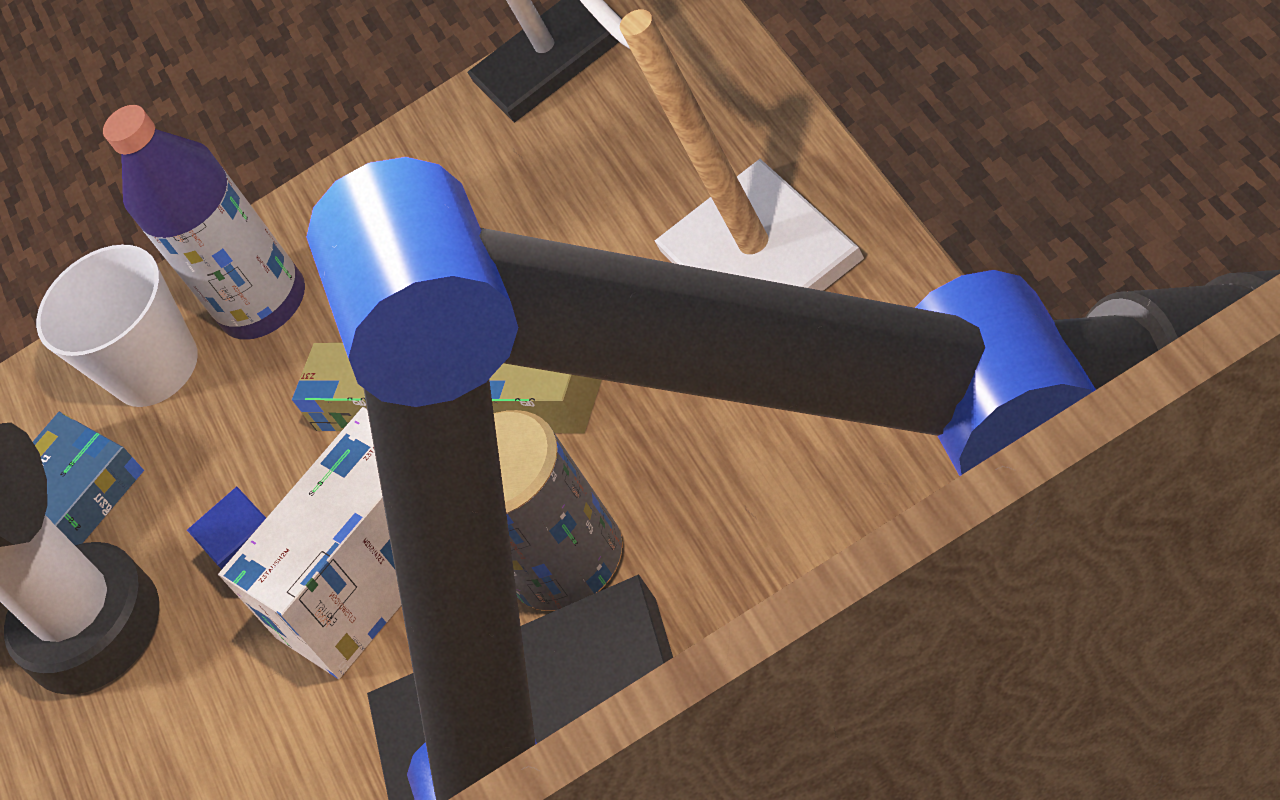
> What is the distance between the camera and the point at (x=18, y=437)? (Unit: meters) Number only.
1.61
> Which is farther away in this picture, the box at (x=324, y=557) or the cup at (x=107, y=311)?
cup
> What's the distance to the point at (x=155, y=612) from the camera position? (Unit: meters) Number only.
1.71
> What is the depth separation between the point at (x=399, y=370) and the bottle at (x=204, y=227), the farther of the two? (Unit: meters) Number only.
0.71
